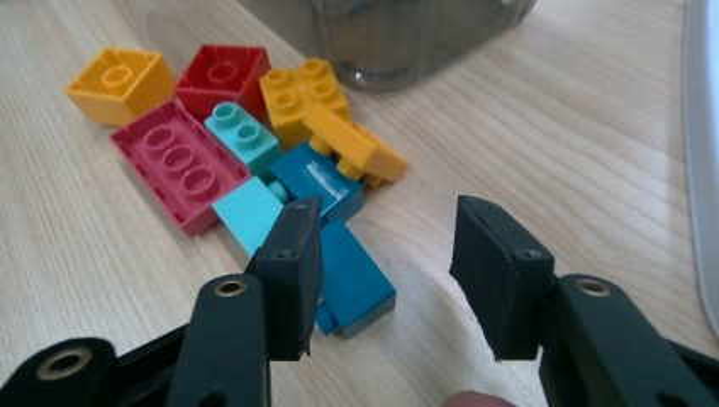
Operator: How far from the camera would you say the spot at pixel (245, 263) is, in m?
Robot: 0.134 m.
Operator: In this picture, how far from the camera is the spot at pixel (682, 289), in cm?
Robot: 11.8 cm.
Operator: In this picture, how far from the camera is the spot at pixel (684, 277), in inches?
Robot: 4.7 in.
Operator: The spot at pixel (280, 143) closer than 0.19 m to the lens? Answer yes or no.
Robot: Yes.
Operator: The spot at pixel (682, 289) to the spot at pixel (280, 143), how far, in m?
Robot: 0.150 m.
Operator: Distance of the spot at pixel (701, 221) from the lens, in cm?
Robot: 12.8 cm.
